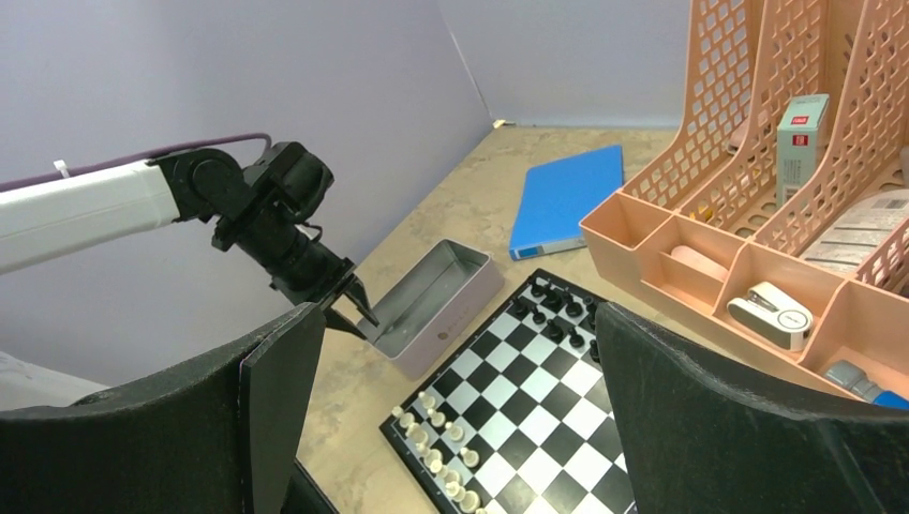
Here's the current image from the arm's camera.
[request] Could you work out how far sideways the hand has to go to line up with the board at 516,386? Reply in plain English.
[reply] To line the gripper up with the board at 516,386, it needs to move 0.058 metres right.
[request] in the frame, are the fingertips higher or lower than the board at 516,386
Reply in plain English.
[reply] In the frame, the fingertips appear higher than the board at 516,386.
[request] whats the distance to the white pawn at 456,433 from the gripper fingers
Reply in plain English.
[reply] The Euclidean distance from the gripper fingertips to the white pawn at 456,433 is 0.377 metres.
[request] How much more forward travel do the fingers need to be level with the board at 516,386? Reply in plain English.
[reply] The approach-axis offset between the TCP and the board at 516,386 is 0.129 metres.
